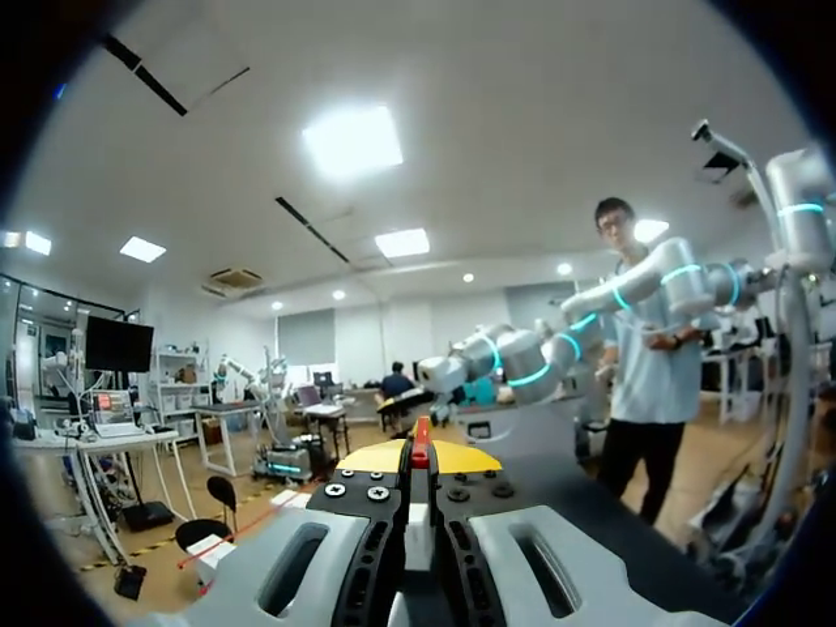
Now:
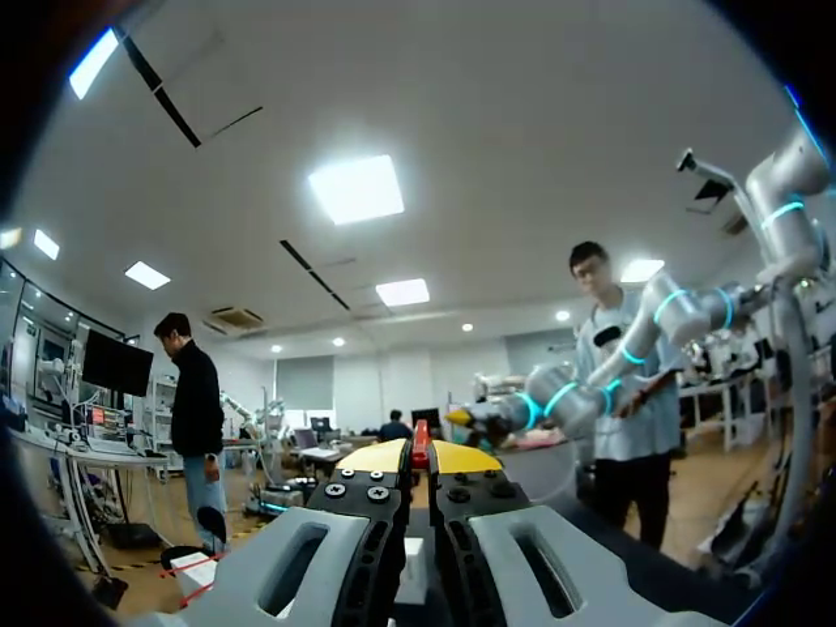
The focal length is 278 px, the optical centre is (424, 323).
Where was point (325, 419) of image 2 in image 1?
[328, 374]
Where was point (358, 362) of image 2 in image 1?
[359, 314]
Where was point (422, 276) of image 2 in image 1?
[422, 226]
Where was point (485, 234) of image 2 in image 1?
[486, 185]
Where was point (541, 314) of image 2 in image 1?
[543, 266]
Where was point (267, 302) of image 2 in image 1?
[265, 260]
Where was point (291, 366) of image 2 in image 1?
[292, 321]
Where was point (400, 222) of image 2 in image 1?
[399, 174]
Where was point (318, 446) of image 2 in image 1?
[321, 402]
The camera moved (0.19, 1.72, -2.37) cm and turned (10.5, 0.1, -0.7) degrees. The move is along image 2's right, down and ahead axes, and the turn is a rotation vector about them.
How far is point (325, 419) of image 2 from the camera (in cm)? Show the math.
In image 1: (328, 374)
Lens distortion: too large to triangulate
Depth by eye ≈ 484.6 cm
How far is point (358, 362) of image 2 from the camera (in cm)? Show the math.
In image 1: (359, 314)
Lens distortion: small
With the camera's turn undone = (359, 314) rotated by (-10.5, -0.1, 0.7) degrees = (358, 364)
Parallax in y = 364 - 362 = 2 px, too small to triangulate
Depth by eye ≈ 510.8 cm
